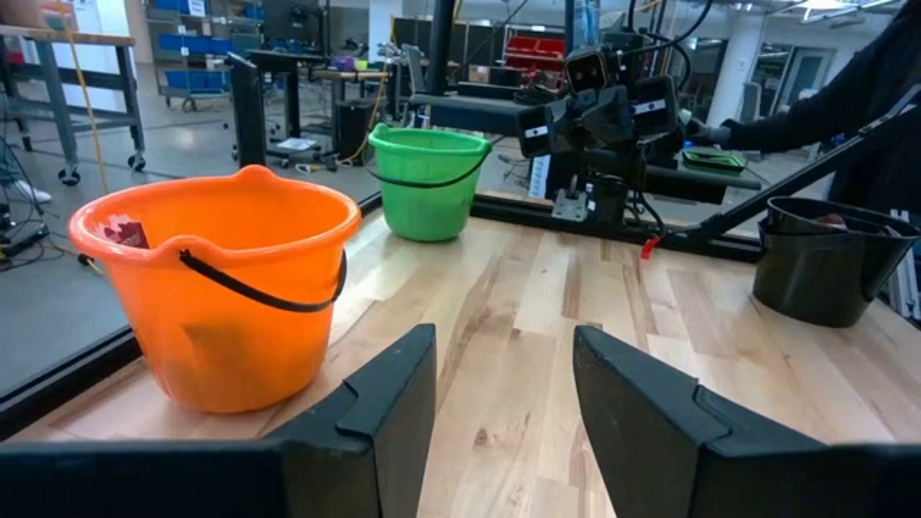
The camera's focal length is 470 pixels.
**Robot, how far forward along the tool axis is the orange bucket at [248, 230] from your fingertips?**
0.272 m

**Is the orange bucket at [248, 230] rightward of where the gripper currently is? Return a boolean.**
False

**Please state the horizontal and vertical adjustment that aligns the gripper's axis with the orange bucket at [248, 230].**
0.190 m to the left; 0.050 m down

